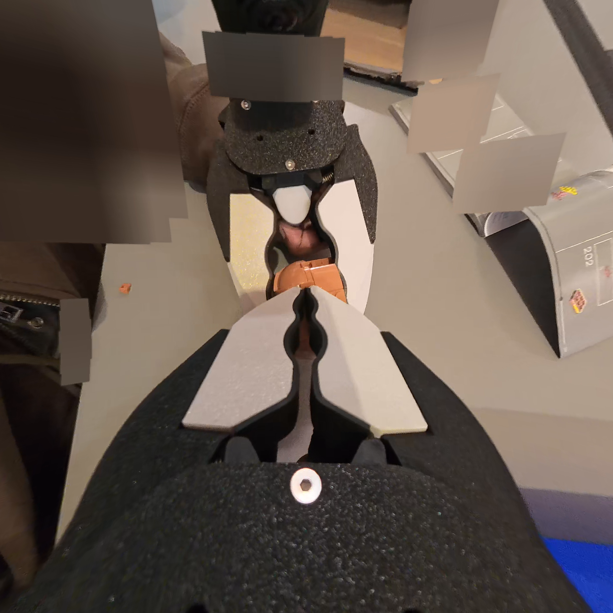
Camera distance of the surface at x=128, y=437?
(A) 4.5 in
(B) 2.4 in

(B)

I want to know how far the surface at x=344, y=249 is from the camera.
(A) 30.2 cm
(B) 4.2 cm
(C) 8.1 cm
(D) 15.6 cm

(D)

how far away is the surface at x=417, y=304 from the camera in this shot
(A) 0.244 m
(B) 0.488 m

(A)

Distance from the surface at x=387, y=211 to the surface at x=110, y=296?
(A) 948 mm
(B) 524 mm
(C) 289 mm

(C)

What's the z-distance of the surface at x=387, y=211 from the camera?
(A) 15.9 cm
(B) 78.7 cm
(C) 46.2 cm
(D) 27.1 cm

(D)

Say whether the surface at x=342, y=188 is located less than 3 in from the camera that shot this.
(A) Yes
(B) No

(B)

